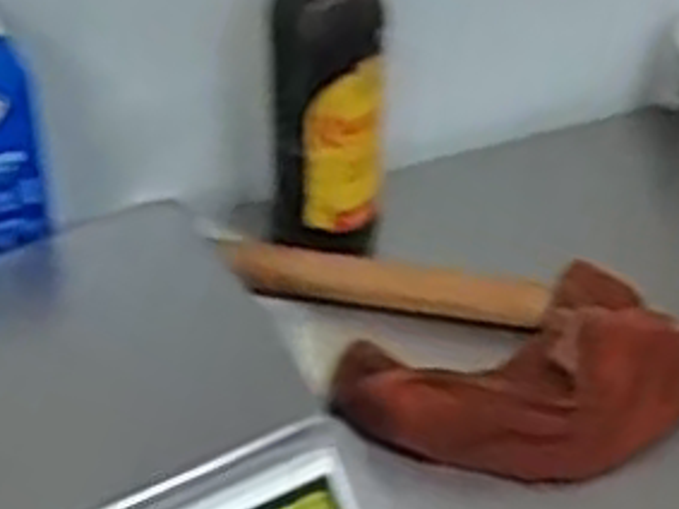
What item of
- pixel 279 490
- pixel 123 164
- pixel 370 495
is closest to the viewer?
pixel 279 490

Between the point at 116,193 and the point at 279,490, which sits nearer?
the point at 279,490

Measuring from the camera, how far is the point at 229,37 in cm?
96.5

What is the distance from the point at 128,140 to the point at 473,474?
0.39 meters

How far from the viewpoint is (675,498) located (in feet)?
2.66

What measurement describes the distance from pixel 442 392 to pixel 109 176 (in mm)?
365

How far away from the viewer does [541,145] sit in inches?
45.18

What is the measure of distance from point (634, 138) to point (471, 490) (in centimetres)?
42.0

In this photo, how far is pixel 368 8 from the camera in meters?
0.91

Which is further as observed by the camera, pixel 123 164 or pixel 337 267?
pixel 123 164

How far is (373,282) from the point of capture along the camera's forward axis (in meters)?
0.96

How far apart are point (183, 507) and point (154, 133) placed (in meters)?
0.42

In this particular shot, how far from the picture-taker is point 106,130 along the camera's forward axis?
105.5cm

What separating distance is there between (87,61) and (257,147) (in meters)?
0.14

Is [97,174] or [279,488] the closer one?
[279,488]

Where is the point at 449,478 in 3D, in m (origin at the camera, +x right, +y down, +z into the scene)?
(0.066, 0.133, 0.837)

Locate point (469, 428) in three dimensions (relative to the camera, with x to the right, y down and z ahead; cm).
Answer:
(7.8, 10.4, 84.2)

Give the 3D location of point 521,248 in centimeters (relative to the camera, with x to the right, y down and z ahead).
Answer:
(15.5, -0.5, 118.9)

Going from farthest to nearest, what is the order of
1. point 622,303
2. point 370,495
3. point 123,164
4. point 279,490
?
1. point 123,164
2. point 622,303
3. point 370,495
4. point 279,490

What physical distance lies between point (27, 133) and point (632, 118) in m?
0.53

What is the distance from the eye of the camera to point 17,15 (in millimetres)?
995

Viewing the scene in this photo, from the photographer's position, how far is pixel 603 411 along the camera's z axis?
2.797 ft

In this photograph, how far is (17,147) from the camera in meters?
0.83
